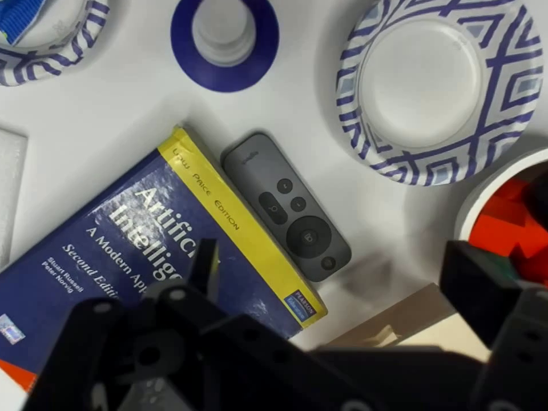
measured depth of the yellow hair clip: not in this picture
the remote range from camera: 35.2 centimeters
range to the spot at (x=328, y=125): 34.5 centimeters
farther item, the spot at (x=444, y=368) vs the spot at (x=303, y=101): the spot at (x=303, y=101)
